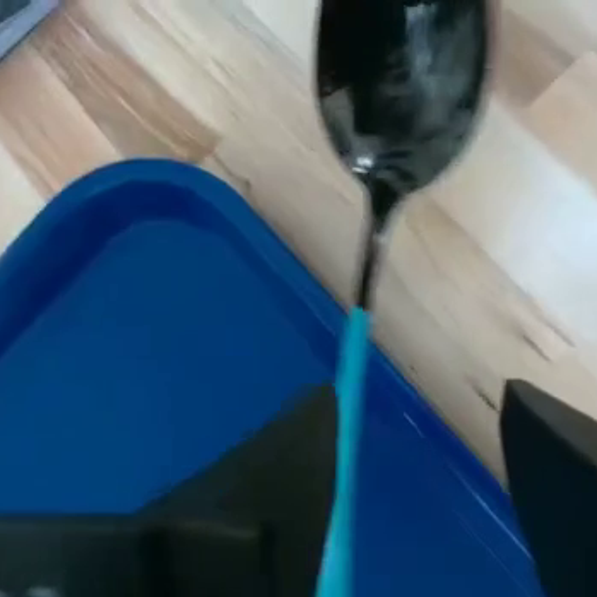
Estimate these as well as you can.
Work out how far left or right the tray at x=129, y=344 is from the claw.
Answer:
That's 4.8in to the left.
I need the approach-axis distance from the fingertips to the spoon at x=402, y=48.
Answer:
1.8in or so.
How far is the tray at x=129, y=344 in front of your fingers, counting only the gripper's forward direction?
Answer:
Estimated 5.3in.
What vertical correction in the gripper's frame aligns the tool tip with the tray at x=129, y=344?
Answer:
The TCP, moving up or down in the tool frame to center on the tray at x=129, y=344, needs to go 1.8in down.
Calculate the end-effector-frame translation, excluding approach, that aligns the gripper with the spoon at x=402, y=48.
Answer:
Needs 0.1in to the left and 2.7in up to point at the spoon at x=402, y=48.
